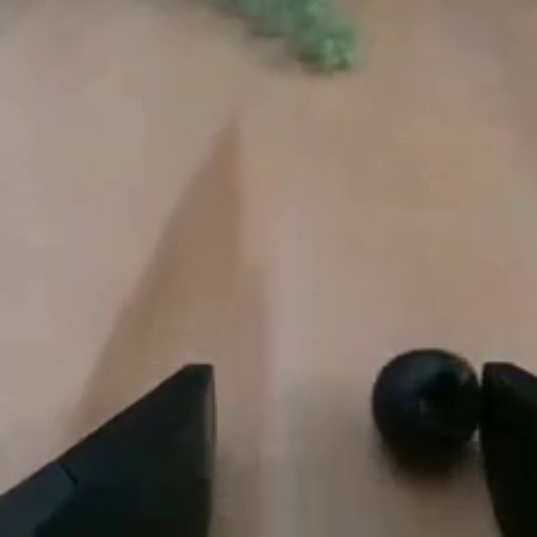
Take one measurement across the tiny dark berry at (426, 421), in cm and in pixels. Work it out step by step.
Actual span ~ 1.8 cm
Edge pixels: (426, 349), (426, 472)
Span in pixels = 472 - 349 = 123 px
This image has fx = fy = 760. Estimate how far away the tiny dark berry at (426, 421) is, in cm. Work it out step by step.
Distance = focal length * actual span / span in pixels = 760 * 1.8 / 123 = 11.1 cm
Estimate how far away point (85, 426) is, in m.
0.113
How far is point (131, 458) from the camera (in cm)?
7.5
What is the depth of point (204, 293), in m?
0.136
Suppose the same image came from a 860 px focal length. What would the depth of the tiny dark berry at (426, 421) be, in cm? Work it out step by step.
Distance = focal length * actual span / span in pixels = 860 * 1.8 / 123 = 12.6 cm
